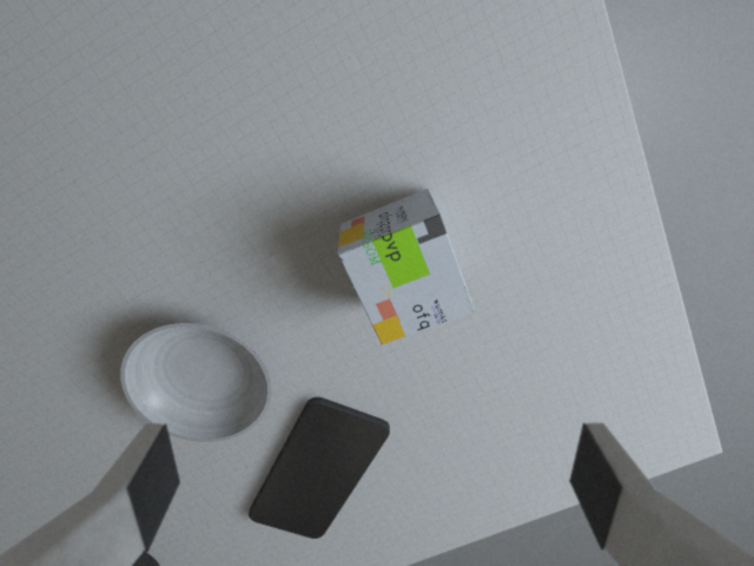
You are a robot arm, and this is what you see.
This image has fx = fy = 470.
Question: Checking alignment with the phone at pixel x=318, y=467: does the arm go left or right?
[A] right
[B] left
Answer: [B]

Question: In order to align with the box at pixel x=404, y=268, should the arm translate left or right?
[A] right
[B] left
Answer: [A]

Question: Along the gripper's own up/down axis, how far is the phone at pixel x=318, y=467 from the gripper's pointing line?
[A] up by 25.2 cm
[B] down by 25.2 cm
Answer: [B]

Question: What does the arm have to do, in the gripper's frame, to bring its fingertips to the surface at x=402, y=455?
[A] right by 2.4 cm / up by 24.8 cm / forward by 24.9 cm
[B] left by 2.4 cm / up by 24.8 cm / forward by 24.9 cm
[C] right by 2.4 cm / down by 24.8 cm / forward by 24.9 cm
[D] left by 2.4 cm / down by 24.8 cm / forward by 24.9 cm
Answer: [C]

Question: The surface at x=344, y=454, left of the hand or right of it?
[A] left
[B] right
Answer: [A]

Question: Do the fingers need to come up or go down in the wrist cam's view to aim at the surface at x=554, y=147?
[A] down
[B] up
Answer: [B]

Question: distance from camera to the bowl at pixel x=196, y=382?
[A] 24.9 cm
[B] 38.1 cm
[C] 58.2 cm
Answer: [B]

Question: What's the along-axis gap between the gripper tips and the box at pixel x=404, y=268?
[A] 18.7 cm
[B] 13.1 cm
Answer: [A]

